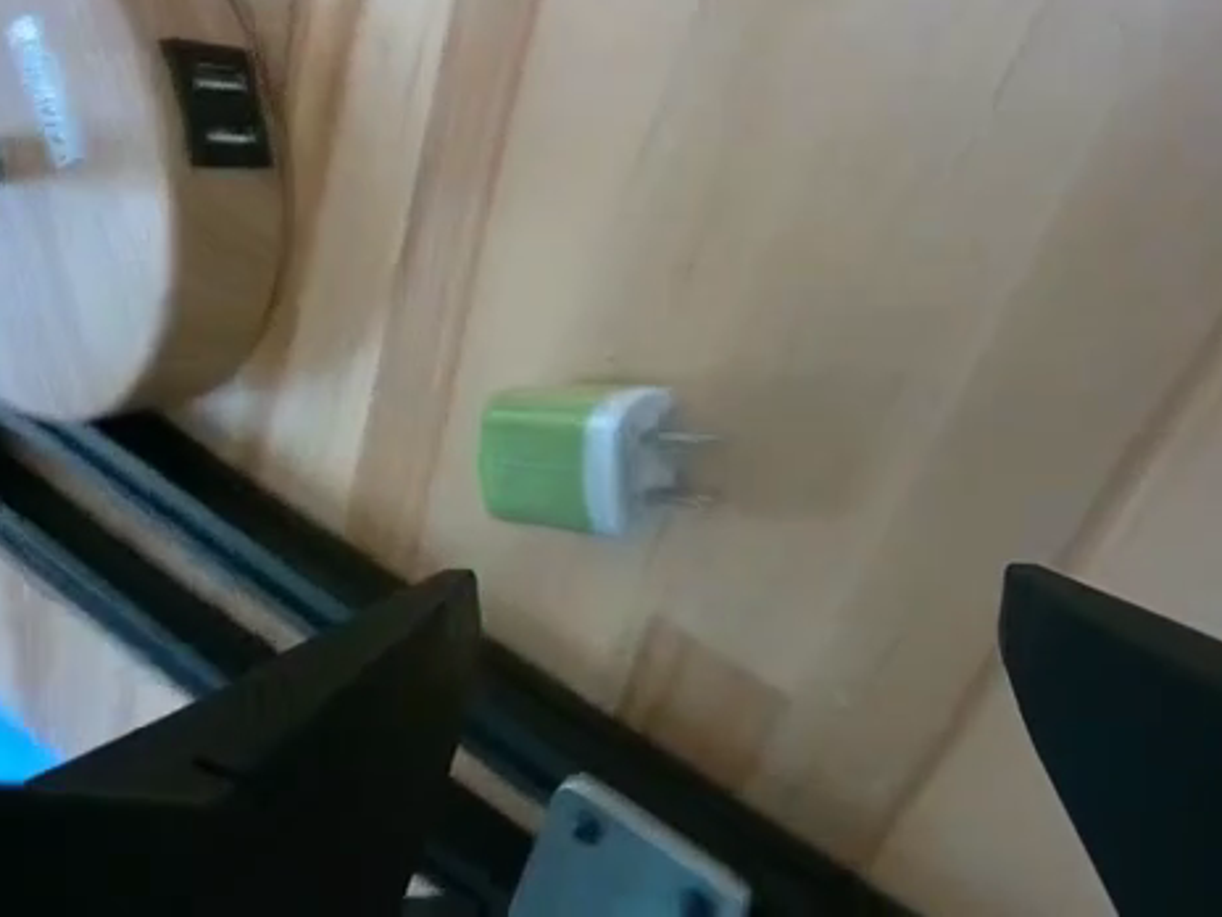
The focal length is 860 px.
From this photo, how wide is the pale green plug adapter?
Answer:
Something like 30 mm.
I'm curious how long the pale green plug adapter is.
Answer:
About 42 mm, I think.
